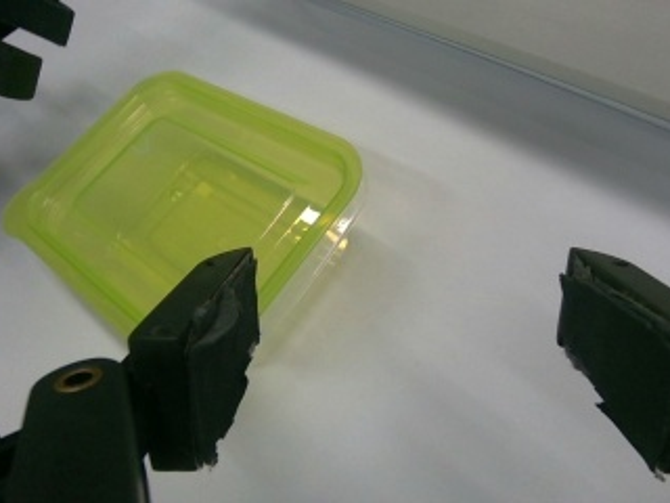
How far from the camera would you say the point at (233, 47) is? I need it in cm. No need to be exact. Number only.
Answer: 32
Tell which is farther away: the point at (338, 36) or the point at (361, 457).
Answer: point at (338, 36)
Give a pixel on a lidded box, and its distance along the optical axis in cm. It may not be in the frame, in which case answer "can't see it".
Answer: (187, 200), 27 cm
